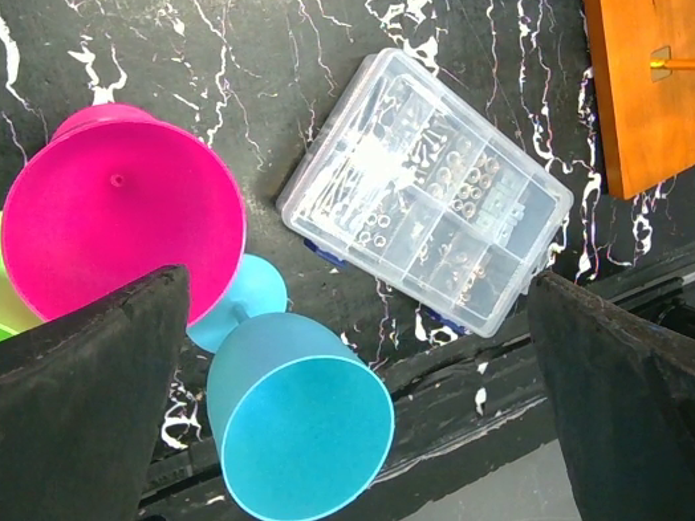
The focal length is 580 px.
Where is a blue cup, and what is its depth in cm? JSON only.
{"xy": [299, 401], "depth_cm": 31.6}
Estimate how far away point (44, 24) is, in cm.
31.7
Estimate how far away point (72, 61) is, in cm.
32.7
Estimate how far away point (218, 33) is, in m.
0.356
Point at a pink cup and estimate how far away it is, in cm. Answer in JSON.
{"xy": [124, 206], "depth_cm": 29.1}
